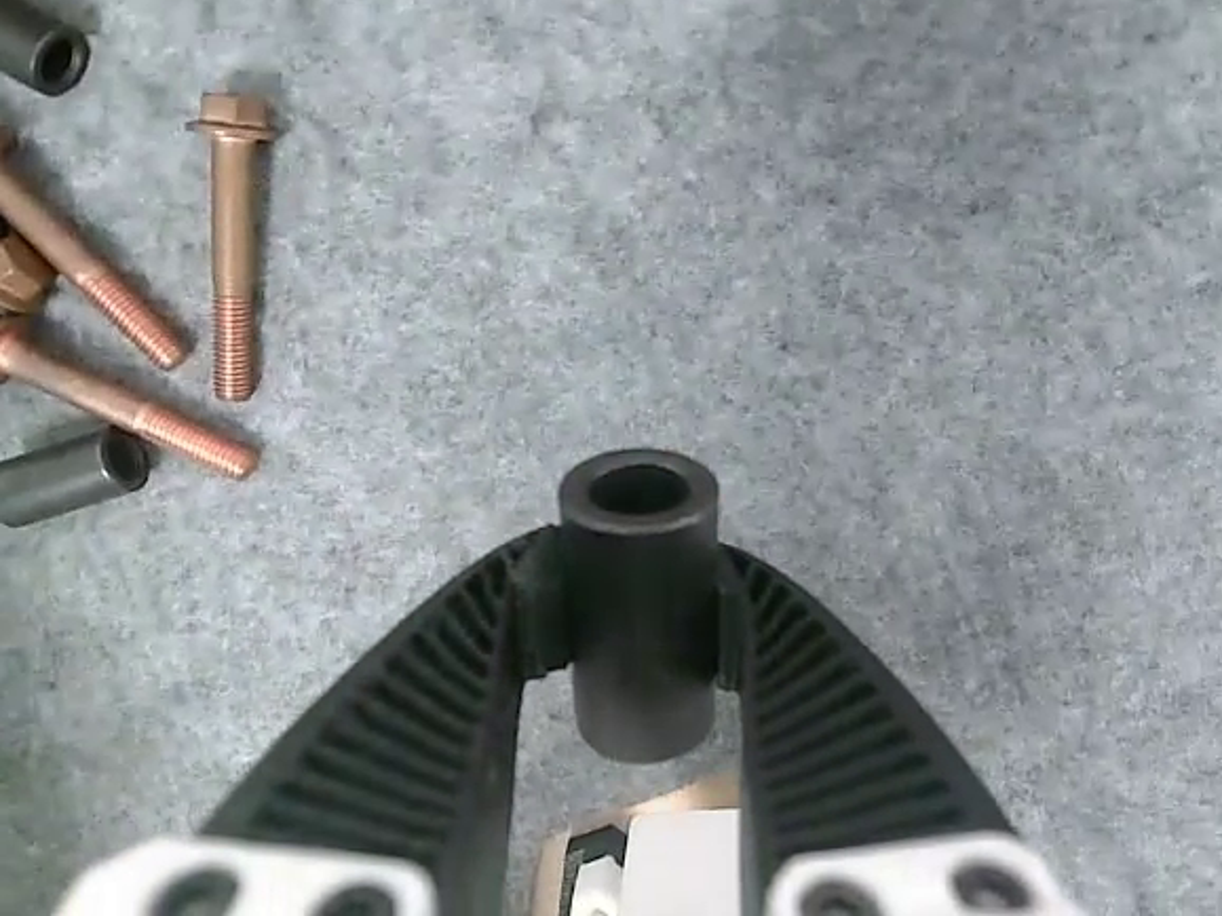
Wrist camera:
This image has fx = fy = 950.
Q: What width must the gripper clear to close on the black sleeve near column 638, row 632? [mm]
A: Around 26 millimeters, I'd say.
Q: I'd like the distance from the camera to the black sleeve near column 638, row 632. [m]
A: That's 0.119 meters.
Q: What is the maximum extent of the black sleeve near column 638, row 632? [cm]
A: Around 4.3 centimeters long.
